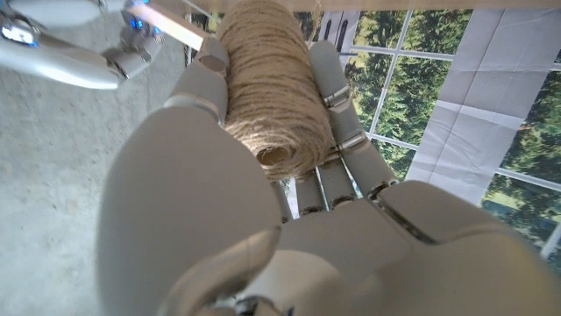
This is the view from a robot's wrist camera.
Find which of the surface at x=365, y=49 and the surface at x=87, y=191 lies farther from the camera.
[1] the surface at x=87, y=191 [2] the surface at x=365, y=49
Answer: 1
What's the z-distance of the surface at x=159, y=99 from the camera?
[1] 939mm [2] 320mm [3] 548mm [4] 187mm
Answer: 1
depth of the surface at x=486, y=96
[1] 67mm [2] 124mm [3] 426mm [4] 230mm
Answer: 3
